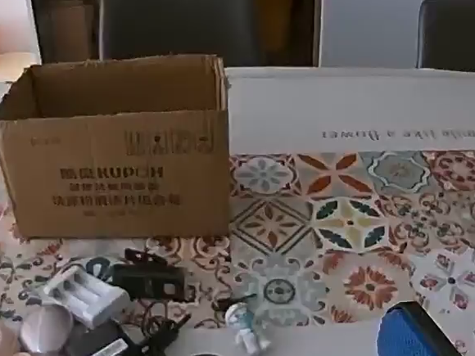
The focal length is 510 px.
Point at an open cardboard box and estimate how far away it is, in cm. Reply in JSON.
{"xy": [116, 148], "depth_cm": 47.7}
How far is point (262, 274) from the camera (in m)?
0.485
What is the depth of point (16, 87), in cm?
55.7
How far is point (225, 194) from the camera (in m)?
0.501
